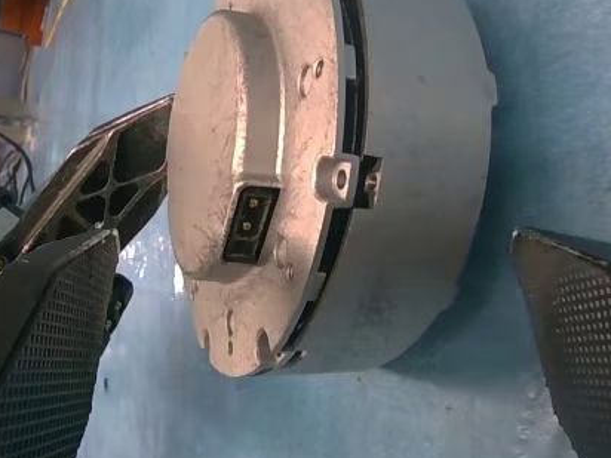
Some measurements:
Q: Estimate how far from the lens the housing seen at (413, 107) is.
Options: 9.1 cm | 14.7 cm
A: 9.1 cm
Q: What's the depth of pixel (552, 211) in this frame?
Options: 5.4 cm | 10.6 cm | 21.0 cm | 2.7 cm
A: 10.6 cm
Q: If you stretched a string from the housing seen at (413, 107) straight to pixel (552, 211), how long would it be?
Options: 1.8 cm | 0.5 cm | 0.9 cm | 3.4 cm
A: 3.4 cm
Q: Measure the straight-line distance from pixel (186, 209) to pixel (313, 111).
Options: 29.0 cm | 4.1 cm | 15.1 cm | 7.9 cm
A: 4.1 cm
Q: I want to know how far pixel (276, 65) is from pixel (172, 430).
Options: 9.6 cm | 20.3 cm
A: 20.3 cm
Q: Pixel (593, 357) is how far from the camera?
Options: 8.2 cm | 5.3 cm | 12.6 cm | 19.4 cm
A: 8.2 cm
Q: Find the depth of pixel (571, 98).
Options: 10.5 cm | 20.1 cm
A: 10.5 cm
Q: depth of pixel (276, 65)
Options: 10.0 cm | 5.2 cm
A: 10.0 cm
